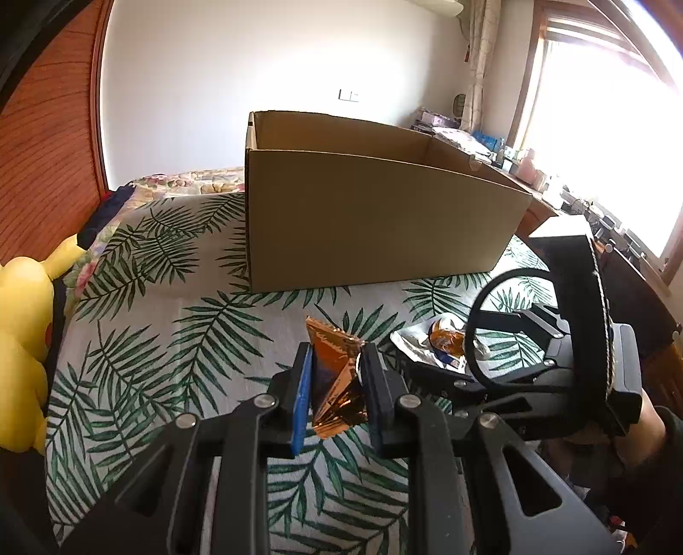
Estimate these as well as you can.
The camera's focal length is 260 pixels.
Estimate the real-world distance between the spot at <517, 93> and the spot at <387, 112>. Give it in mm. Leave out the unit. 1078
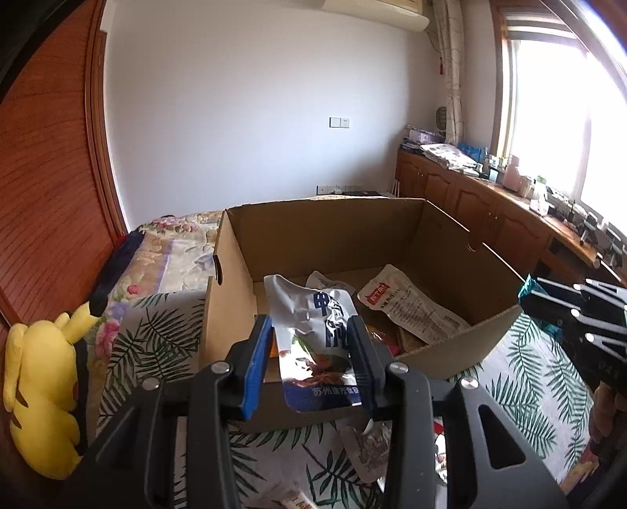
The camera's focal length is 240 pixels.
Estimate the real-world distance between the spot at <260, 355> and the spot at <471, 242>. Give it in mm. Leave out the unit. 289
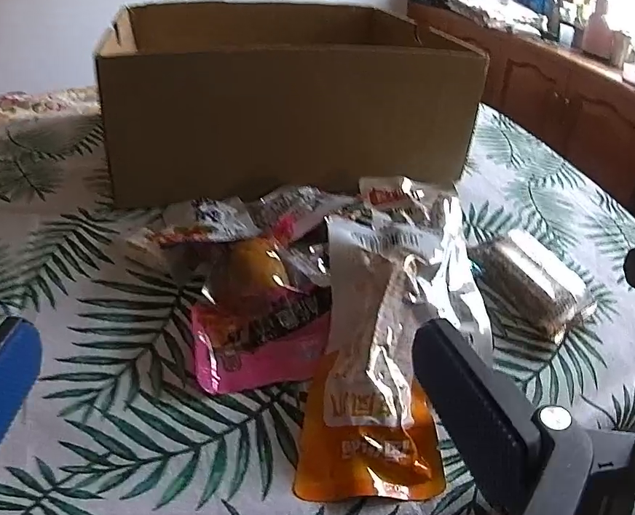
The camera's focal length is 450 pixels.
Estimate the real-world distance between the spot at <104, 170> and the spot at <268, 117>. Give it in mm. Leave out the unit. 164
